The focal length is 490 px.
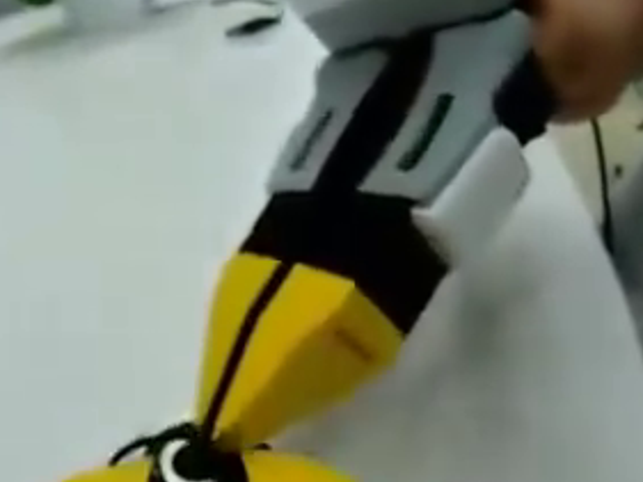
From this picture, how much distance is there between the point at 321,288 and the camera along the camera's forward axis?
107mm

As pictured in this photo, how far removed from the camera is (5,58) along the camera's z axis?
58.8 cm

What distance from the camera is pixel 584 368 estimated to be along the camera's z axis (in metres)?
0.18

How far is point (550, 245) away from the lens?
243 millimetres

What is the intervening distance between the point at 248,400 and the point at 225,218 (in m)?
0.15

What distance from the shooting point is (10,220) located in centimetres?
23.6

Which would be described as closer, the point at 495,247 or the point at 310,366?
the point at 310,366

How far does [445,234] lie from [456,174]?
1.3 centimetres

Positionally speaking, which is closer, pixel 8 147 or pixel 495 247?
pixel 495 247

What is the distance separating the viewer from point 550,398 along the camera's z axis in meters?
0.17

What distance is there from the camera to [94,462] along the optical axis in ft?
0.43

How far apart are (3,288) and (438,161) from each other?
19.5 centimetres

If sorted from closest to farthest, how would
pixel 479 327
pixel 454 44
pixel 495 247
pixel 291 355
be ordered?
pixel 291 355 → pixel 454 44 → pixel 479 327 → pixel 495 247

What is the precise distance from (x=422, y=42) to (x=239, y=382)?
112 mm

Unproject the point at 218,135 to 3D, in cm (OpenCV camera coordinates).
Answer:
(-7.0, -7.4, 32.8)

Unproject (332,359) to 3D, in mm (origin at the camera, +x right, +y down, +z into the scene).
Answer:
(3, 26, 107)

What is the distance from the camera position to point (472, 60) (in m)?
0.12

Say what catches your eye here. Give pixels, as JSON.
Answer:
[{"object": "black rubber ring", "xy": [186, 480]}]
